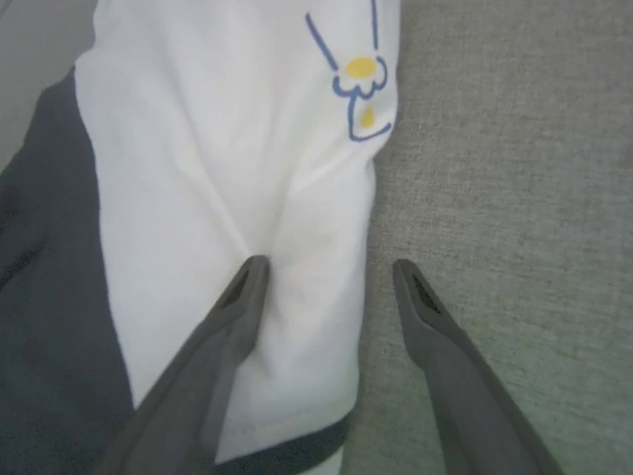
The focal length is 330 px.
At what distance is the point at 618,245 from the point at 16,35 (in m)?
0.477

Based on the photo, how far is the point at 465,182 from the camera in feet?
0.347

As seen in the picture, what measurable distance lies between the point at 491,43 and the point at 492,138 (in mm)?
36

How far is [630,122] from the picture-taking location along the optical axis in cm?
9.0

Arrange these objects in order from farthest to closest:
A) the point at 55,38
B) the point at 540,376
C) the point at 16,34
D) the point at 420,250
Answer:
the point at 16,34 → the point at 55,38 → the point at 420,250 → the point at 540,376

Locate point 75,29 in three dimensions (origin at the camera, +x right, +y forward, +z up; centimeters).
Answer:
(-18.2, 23.6, 15.7)

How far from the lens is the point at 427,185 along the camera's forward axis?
11.1 centimetres

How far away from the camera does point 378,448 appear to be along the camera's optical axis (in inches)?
3.86

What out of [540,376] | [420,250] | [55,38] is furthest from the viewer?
[55,38]

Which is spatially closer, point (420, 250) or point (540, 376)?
point (540, 376)

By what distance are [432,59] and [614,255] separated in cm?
8.7

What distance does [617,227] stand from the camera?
0.284ft

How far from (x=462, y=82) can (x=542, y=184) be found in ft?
0.148

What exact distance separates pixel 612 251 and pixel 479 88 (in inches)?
2.56

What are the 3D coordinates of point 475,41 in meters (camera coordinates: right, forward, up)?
(0.057, 0.113, 0.069)

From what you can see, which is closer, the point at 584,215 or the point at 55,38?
the point at 584,215

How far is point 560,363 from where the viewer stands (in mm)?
85

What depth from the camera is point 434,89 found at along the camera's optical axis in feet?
0.382

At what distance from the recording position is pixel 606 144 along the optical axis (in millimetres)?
92

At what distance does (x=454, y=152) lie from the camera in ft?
0.358

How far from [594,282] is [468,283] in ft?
0.105

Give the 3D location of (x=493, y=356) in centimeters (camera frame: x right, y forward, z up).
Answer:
(5.1, 9.3, -3.4)
